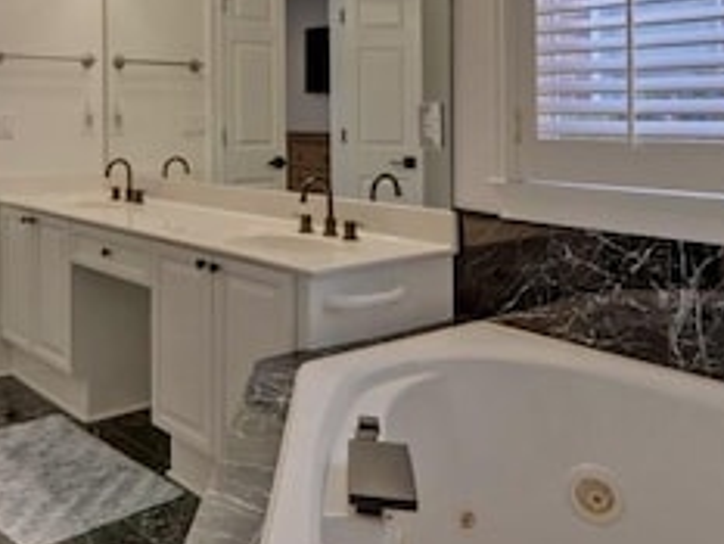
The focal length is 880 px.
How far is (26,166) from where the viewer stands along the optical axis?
12.2 ft

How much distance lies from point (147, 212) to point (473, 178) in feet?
4.50

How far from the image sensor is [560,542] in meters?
1.96

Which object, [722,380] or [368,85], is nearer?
[722,380]

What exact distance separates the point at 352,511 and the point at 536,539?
29.4 inches

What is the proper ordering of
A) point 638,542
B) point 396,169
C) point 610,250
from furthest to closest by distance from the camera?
point 396,169 > point 610,250 > point 638,542

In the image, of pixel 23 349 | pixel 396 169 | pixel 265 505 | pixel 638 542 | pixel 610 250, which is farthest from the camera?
pixel 23 349

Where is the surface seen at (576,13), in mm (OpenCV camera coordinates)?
(529, -664, 2309)

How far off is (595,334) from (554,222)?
0.31m

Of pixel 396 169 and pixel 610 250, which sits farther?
pixel 396 169

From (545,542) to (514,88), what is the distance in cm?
116

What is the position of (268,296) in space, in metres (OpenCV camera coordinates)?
(-0.26, 0.06, 2.33)

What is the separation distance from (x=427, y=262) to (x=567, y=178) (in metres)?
0.45

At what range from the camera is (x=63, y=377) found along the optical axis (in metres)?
3.41

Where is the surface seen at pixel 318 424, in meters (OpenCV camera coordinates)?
(-0.09, 0.28, 1.67)

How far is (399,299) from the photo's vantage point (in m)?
2.50

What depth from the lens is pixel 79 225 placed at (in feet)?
10.1

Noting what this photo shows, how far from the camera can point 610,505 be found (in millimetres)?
1959

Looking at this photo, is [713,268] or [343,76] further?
[343,76]

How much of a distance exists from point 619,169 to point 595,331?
0.40m

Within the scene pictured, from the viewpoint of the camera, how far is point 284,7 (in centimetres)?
308

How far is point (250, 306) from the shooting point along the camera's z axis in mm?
2390

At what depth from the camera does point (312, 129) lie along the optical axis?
3020 millimetres
